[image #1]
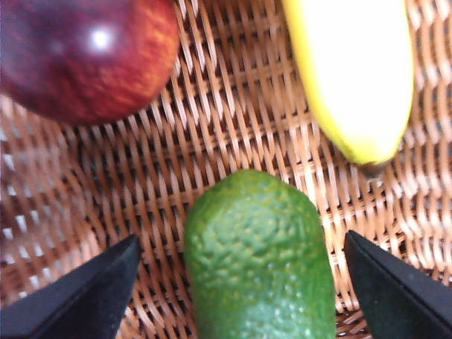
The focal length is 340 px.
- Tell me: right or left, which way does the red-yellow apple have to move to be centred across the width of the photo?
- Right.
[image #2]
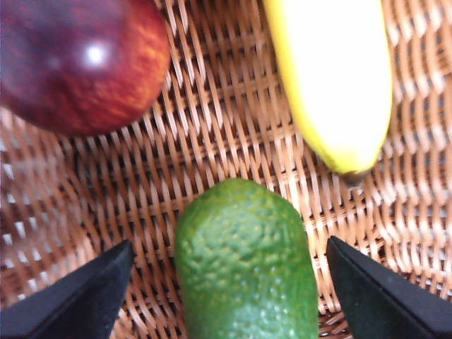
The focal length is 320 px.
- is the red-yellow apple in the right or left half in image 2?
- Left.
